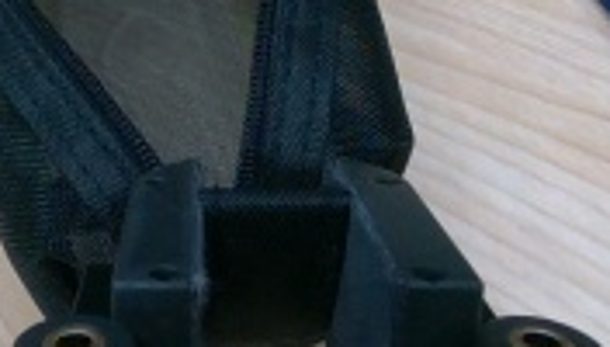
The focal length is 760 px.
distance from camera to the pouch @ (147, 5)? Tell me briefly.
The scene depth at the pouch @ (147, 5) is 23.2cm.
distance from camera to the spot at pixel (29, 119)? Tell me briefly.
The scene depth at the spot at pixel (29, 119) is 10.7cm.
distance from camera to the spot at pixel (358, 81)? Tell me briefly.
The scene depth at the spot at pixel (358, 81) is 12.4cm.
distance from camera to the spot at pixel (25, 345)? Tell me briefly.
The scene depth at the spot at pixel (25, 345) is 6.8cm.
